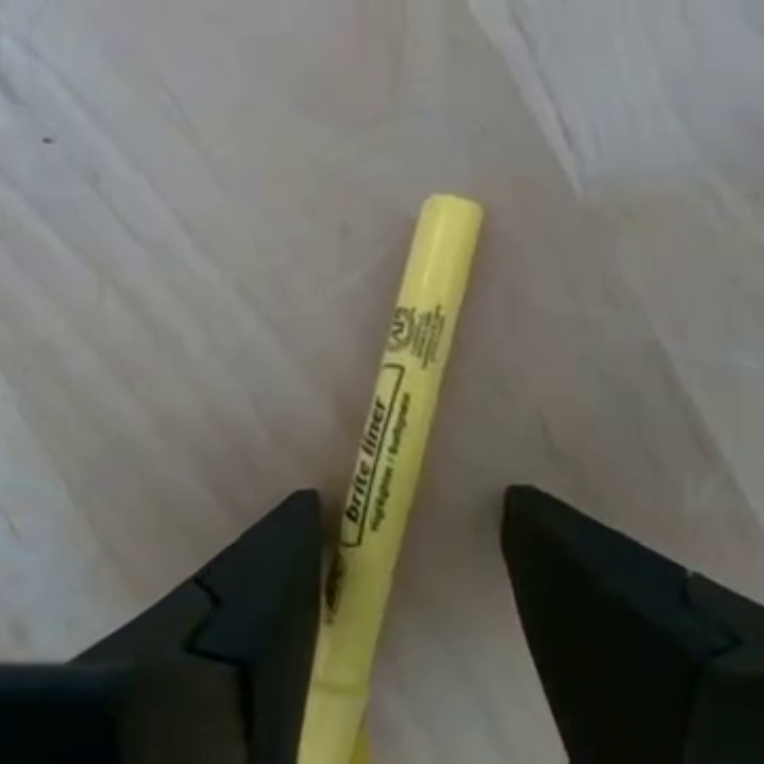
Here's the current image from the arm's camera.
Measured at the fingertips, my distance to the yellow highlighter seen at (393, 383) is 0.028 m.
